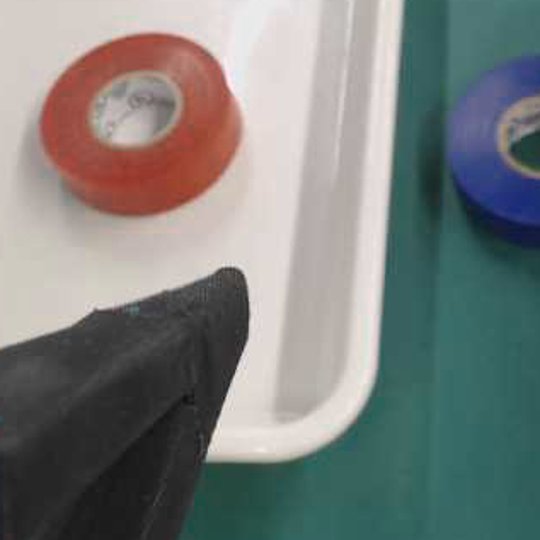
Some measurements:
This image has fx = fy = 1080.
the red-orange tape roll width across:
0.070 meters
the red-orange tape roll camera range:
0.431 meters
